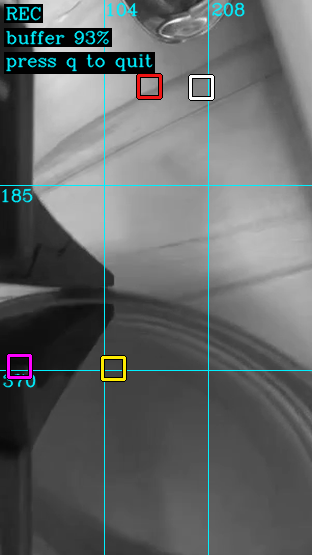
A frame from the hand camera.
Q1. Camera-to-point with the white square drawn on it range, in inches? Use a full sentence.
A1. The distance from the camera to the point with the white square drawn on it is 4.1 inches.

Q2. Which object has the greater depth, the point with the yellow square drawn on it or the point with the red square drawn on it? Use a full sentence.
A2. From the camera's viewpoint, the farther of the point with the yellow square drawn on it and the point with the red square drawn on it is the point with the yellow square drawn on it.

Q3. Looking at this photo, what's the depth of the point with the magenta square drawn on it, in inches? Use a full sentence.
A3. In this image, the depth of the point with the magenta square drawn on it is roughly 2.3 inches.

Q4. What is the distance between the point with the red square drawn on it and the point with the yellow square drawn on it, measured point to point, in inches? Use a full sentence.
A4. As the crow flies, the point with the red square drawn on it to the point with the yellow square drawn on it is 4.1 inches.

